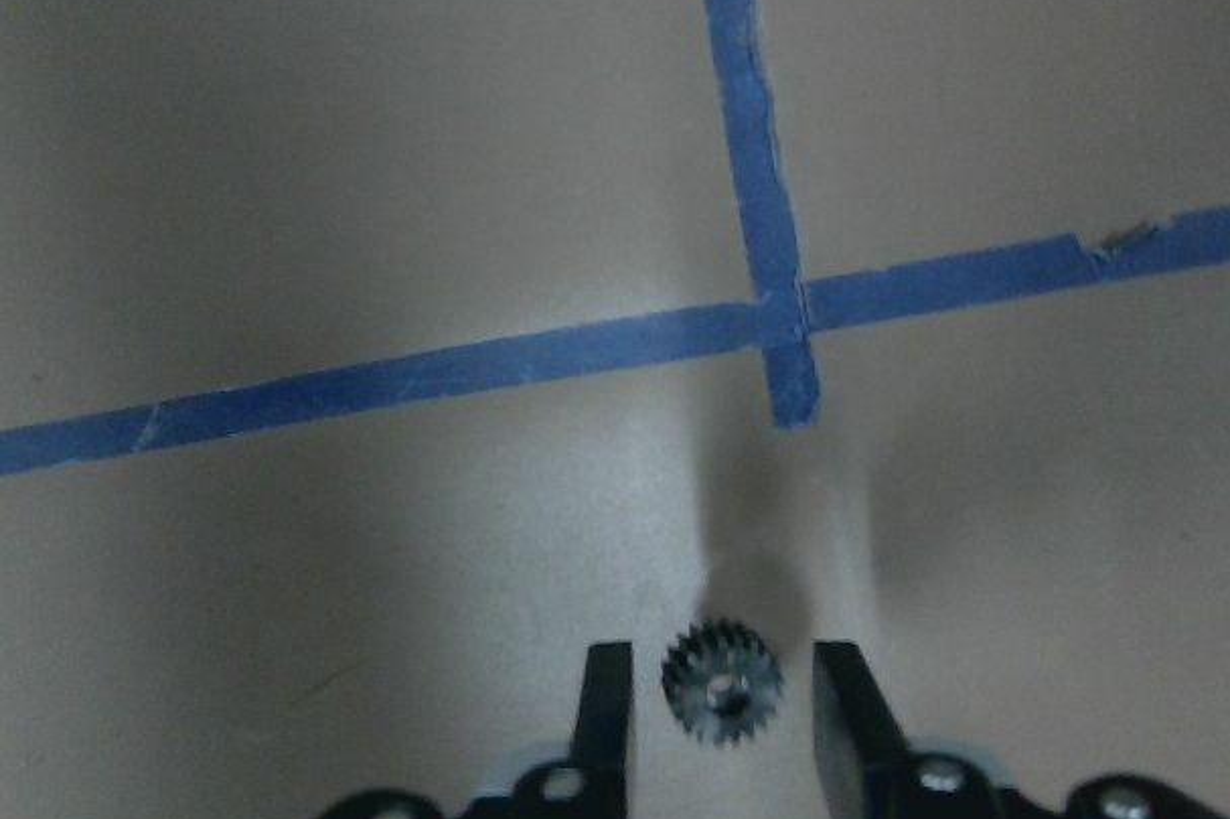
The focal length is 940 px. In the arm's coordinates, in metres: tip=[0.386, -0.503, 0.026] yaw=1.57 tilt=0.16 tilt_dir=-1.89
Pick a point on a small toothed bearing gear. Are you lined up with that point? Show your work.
Small toothed bearing gear: at (720, 692)
Where the gripper would land: (735, 637)
Offset right in the picture ≈ -0.003 m
Offset up in the picture ≈ -0.011 m
Picture right, in the arm's axes = (cos(yaw), sin(yaw)) = (cos(1.57), sin(1.57)) = (0.001, 1.000)
Picture up, in the arm's axes = (-sin(yaw), cos(yaw)) = (-1.000, 0.001)
Move = offset right · picture right + offset up · picture up = -0.003 · (0.001, 1.000) + (-0.011) · (-1.000, 0.001) = (0.011, -0.003) m
Goal = tip + move = (0.386, -0.503) + (0.011, -0.003) = (0.397, -0.506) m
Distance to move = √(0.011² + (-0.003)²) = 0.011 m
Lined up (within 0.02 m)? 0.011 < 0.02, so yes
